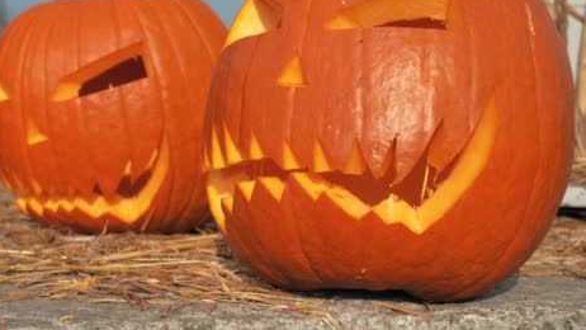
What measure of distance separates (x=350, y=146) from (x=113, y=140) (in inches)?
54.9

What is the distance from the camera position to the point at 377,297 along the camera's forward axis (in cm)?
239

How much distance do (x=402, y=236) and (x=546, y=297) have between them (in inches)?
18.8

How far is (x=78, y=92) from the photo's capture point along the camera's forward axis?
348 cm

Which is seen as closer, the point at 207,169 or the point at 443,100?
the point at 443,100

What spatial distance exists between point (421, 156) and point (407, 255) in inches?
8.9

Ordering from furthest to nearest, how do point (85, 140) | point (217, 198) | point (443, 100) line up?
1. point (85, 140)
2. point (217, 198)
3. point (443, 100)

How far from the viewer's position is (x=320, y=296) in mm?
2403

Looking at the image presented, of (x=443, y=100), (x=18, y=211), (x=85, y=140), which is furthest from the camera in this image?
(x=18, y=211)

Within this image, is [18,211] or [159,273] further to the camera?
[18,211]

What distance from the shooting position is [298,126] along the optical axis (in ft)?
7.29

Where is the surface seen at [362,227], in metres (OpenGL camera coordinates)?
(0.16, -0.14, -2.19)

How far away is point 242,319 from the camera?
2097 millimetres

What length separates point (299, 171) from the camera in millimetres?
2251

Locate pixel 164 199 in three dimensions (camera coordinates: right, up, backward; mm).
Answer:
(-458, -124, -3458)

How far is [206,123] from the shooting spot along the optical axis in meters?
2.60

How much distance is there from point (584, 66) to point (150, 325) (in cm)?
269

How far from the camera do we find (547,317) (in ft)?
7.38

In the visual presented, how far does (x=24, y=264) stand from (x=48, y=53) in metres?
0.94

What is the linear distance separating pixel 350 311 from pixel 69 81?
5.44 ft

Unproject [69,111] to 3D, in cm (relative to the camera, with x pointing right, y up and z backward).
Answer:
(-78, 19, -336)

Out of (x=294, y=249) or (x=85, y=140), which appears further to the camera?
(x=85, y=140)

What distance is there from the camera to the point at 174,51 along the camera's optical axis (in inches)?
135
